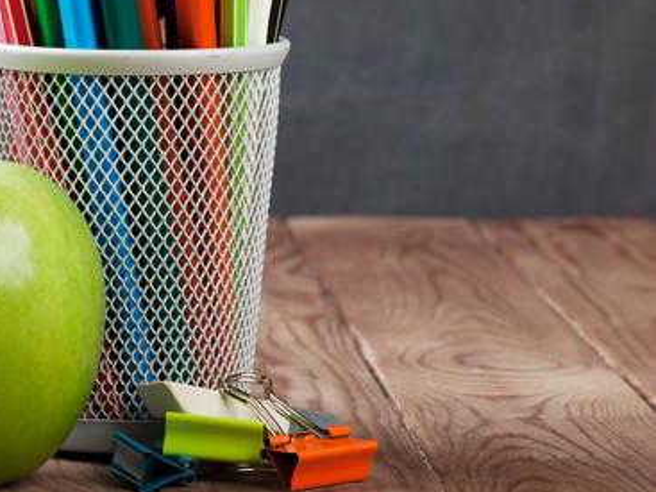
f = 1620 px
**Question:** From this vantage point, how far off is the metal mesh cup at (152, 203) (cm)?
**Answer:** 42.3 cm

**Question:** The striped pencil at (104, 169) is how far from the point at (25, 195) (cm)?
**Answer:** 3.3 cm

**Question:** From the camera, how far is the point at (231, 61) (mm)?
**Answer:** 423 mm

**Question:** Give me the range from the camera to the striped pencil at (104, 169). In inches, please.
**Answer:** 16.6 in

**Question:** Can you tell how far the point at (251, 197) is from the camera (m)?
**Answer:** 0.441 m

